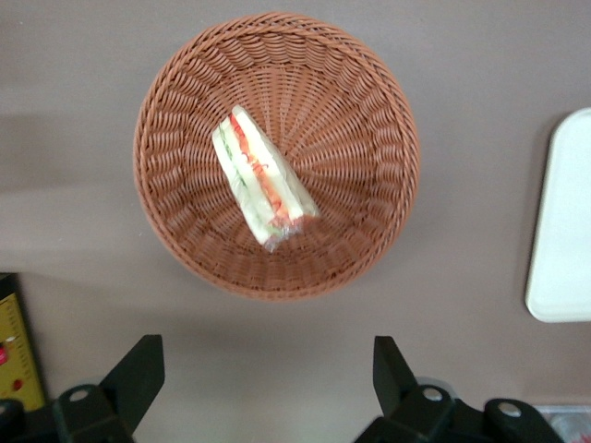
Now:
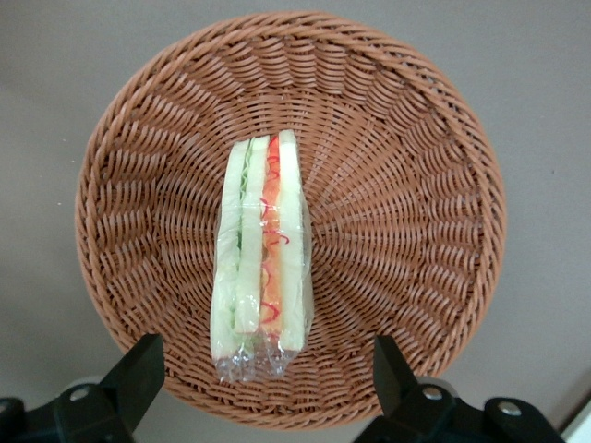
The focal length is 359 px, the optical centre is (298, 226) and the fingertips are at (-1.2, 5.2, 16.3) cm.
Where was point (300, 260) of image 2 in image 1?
[279, 171]
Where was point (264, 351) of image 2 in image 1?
[283, 226]
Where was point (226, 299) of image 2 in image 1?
[251, 213]
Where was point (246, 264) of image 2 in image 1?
[252, 190]
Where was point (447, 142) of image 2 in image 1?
[363, 75]
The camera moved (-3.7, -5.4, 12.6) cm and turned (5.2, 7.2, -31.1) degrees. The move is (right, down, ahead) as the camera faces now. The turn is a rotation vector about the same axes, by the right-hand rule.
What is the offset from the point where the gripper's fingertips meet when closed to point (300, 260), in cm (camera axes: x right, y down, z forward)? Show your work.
In image 1: (279, 171)
Lens distortion: small
Without the rotation = (279, 171) rotated by (-5.2, -7.2, 31.1) degrees = (259, 188)
Parallax in y = 188 − 260 = -72 px
Pixels from centre = 188 − 226 = -38 px
Depth = (focal length × move down − pixels from centre × move ahead) / parallax = (359 × (-5.4) − (-38) × 12.6) / (-72) = (-1938.6 − (-478.8)) / (-72) = -1459.8 / (-72) = 20.3 cm
Right of the camera = (x − centre x) × depth / focal length = (300 − 298) × 20.3 / 359 = 0.1 cm
Down from the camera = (y − centre y) × depth / focal length = (260 − 226) × 20.3 / 359 = 1.9 cm
Offset = (right, down, depth) − fingertips = (0.1, 1.9, 20.3) − (-1.2, 5.2, 16.3) = (1.3, -3.3, 4.0) cm
Between the fingers? no
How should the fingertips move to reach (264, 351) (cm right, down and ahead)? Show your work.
In image 1: (283, 226)
Lens distortion: small
Without the rotation = (283, 226) rotated by (-5.2, -7.2, 31.1) degrees = (233, 237)
Parallax in y = 237 − 351 = -114 px
Pixels from centre = 237 − 226 = 11 px
Depth = (focal length × move down − pixels from centre × move ahead) / parallax = (359 × (-5.4) − 11 × 12.6) / (-114) = (-1938.6 − 138.6) / (-114) = -2077.2 / (-114) = 18.2 cm
Right of the camera = (x − centre x) × depth / focal length = (264 − 298) × 18.2 / 359 = -1.7 cm
Down from the camera = (y − centre y) × depth / focal length = (351 − 226) × 18.2 / 359 = 6.3 cm
Offset = (right, down, depth) − fingertips = (-1.7, 6.3, 18.2) − (-1.2, 5.2, 16.3) = (-0.5, 1.1, 1.9) cm
Between the fingers? no
